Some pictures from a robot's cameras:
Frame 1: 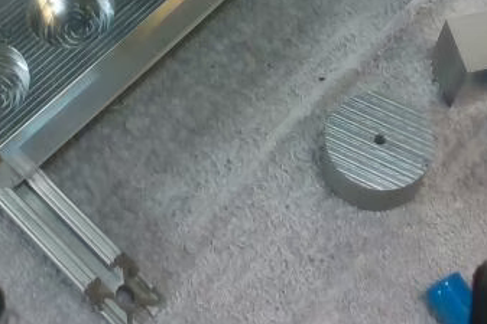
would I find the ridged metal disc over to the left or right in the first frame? Right.
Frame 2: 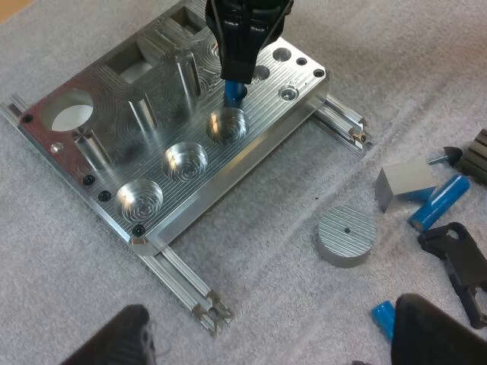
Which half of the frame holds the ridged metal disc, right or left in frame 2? Right.
